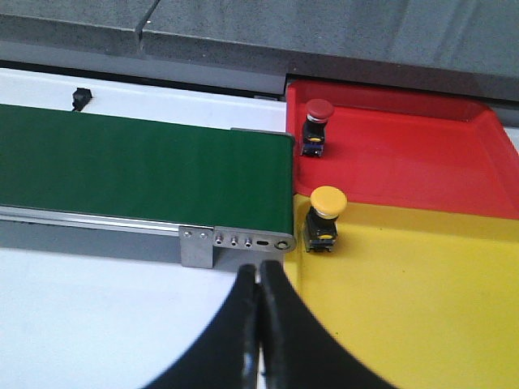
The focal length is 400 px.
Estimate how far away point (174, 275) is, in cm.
42.1
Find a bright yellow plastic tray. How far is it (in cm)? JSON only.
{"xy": [415, 289], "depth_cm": 43.0}
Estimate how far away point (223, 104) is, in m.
0.640
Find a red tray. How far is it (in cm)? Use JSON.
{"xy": [402, 149], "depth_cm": 59.2}
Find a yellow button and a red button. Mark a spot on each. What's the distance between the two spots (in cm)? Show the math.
Yellow button: at (328, 200), depth ~ 40.9 cm
Red button: at (319, 109), depth ~ 51.8 cm
Offset across the image ~ 11.5 cm
Depth offset = 51.8 - 40.9 = 10.9 cm
Straight-line distance = sqrt(offset across the image**2 + depth offset**2) = sqrt(11.5**2 + 10.9**2) = 15.8 cm
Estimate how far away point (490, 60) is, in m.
0.613
